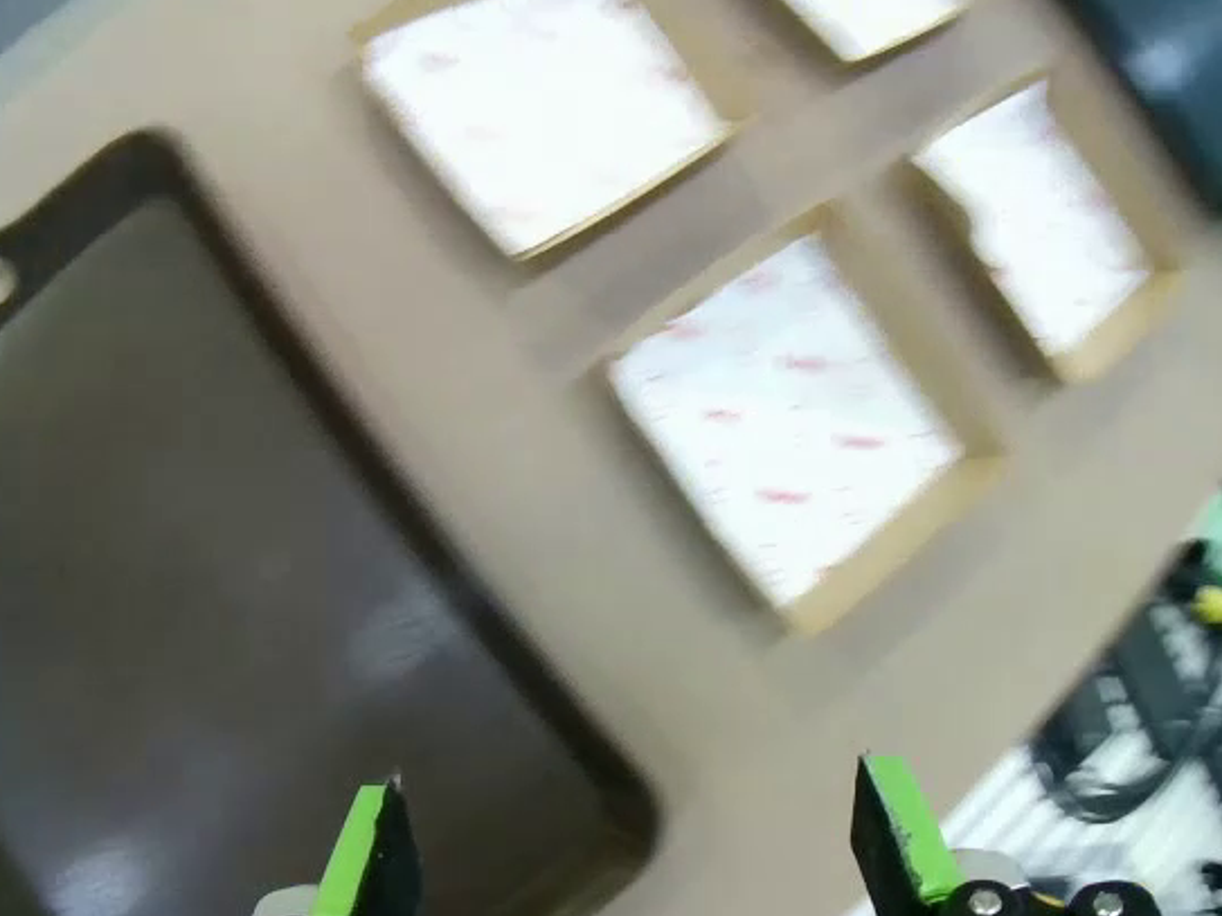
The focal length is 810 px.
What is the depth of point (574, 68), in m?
0.343
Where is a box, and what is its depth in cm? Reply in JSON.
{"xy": [793, 392], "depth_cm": 35.9}
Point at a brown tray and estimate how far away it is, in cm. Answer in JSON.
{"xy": [208, 622], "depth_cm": 30.0}
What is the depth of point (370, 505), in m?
0.316
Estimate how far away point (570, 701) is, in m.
0.322
